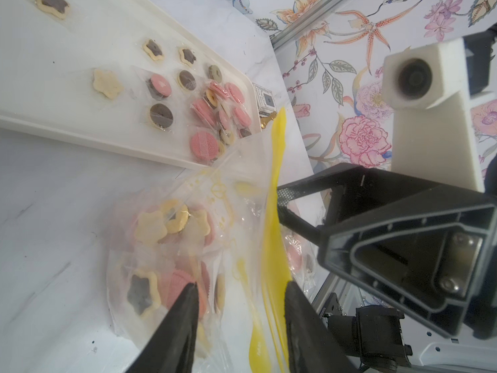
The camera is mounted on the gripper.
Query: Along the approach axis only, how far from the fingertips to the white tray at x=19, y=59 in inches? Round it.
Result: Approximately 6 in.
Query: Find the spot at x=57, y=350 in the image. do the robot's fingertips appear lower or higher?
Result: Higher.
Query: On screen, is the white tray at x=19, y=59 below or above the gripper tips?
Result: Above.
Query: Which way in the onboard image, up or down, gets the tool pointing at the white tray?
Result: Up.
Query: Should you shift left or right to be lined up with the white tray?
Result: Left.
